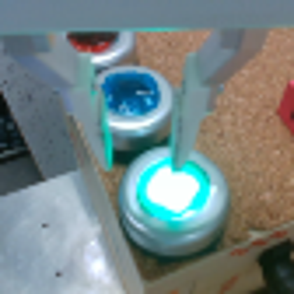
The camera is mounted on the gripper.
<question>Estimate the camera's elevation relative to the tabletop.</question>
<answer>Around 22.9 cm.</answer>
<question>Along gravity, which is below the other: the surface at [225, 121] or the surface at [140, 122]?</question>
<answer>The surface at [225, 121].</answer>
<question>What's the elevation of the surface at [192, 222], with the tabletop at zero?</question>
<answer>Around 3.6 cm.</answer>
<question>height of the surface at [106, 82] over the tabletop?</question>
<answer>Around 4.5 cm.</answer>
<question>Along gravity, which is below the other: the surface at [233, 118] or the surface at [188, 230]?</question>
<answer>The surface at [233, 118].</answer>
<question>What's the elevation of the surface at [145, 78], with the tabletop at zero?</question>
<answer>Around 4.3 cm.</answer>
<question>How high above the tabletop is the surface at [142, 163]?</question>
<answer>Around 3.8 cm.</answer>
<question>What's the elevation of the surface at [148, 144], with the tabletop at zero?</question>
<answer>Around 2.2 cm.</answer>
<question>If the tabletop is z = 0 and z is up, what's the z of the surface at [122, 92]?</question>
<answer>Around 4.2 cm.</answer>
